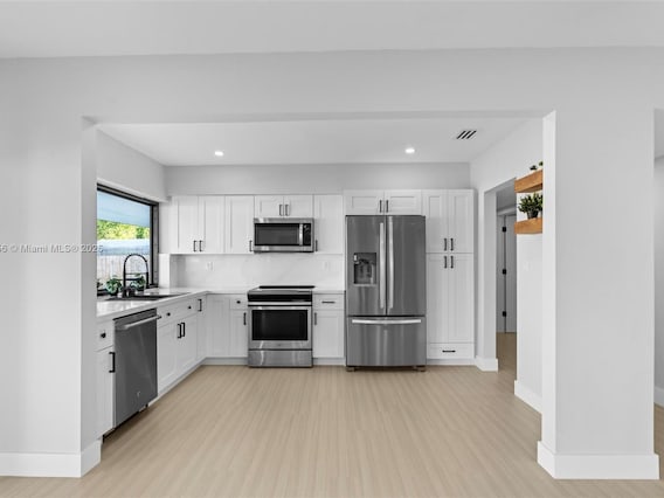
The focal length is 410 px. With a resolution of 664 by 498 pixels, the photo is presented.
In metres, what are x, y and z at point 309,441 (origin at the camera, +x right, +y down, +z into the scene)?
(-0.16, 1.34, 2.89)

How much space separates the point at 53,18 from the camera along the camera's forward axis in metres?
2.11

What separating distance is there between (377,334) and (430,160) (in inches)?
86.2

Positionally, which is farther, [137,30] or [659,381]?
[659,381]

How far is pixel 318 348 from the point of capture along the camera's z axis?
4948 millimetres

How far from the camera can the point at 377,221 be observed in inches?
189

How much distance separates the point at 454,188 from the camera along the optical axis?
17.0 feet

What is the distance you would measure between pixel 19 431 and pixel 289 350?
9.15 feet

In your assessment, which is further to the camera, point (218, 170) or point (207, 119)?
point (218, 170)

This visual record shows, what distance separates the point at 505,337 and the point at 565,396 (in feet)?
15.7

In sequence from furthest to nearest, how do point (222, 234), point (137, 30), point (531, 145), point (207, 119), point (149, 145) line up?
1. point (222, 234)
2. point (149, 145)
3. point (531, 145)
4. point (207, 119)
5. point (137, 30)

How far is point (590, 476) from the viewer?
2404 millimetres

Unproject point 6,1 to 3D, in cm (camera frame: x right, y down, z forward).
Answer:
(-155, -117, 195)

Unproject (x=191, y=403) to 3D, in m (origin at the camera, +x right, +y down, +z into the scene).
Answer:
(-1.25, 1.37, 3.66)

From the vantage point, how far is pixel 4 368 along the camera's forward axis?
247cm

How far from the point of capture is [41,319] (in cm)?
247

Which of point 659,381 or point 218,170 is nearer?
point 659,381

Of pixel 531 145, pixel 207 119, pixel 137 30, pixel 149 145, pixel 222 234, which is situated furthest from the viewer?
pixel 222 234

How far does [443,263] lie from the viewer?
196 inches

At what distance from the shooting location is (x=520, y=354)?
3901mm

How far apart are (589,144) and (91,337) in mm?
3231

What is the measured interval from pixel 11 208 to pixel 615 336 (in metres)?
3.67

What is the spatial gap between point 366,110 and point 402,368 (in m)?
3.31
